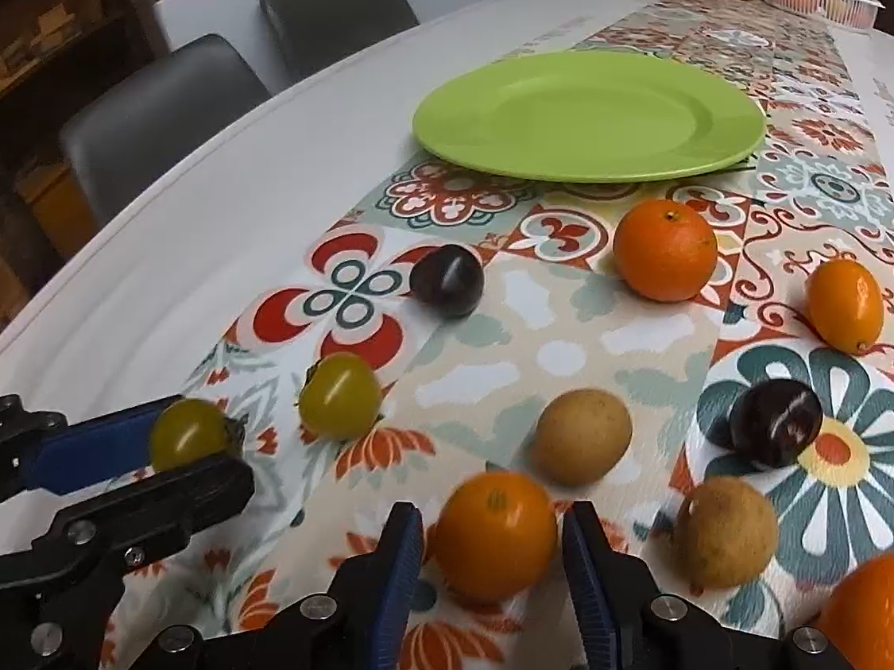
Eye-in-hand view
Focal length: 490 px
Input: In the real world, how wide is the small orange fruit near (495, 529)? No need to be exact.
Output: 3 centimetres
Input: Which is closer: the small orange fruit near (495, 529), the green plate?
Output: the small orange fruit
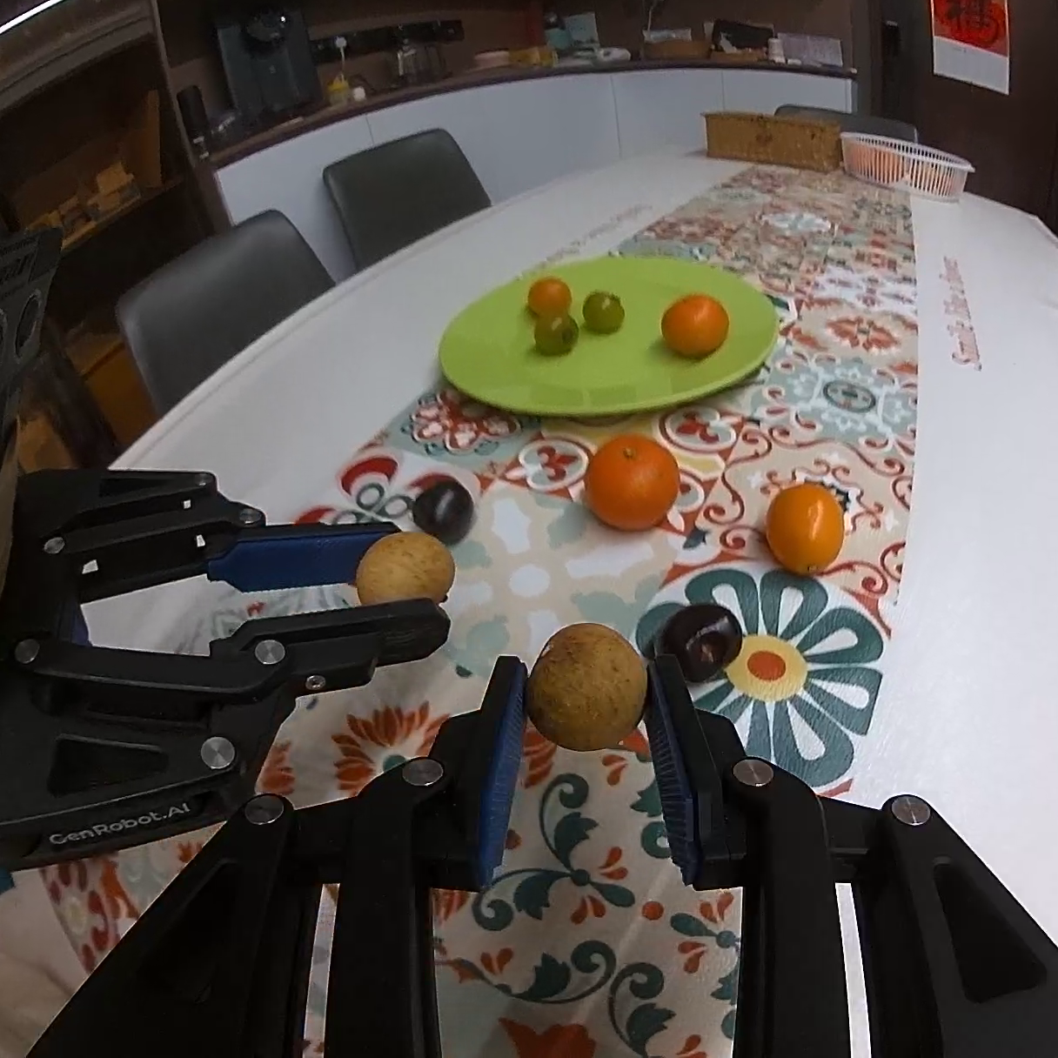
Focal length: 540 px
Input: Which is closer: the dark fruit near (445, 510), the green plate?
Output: the dark fruit
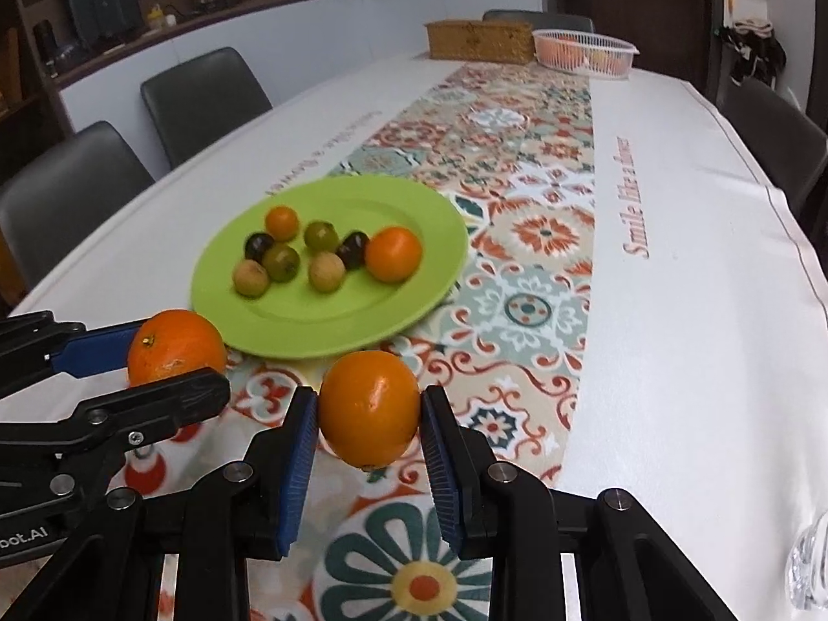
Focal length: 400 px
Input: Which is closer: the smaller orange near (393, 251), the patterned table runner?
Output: the patterned table runner
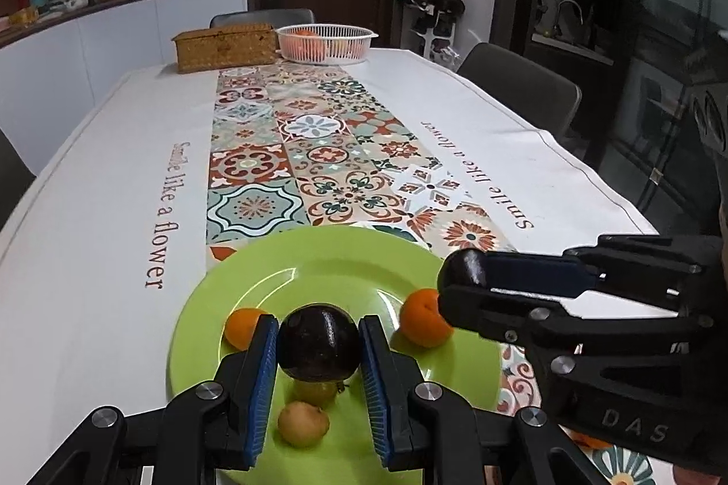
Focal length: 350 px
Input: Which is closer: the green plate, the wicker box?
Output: the green plate
